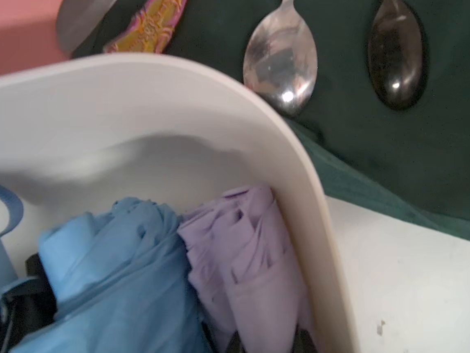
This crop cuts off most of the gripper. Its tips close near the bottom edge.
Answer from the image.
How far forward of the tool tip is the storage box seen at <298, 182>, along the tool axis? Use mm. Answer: 13 millimeters
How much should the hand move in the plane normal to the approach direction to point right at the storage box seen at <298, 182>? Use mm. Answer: right: 9 millimeters, up: 52 millimeters
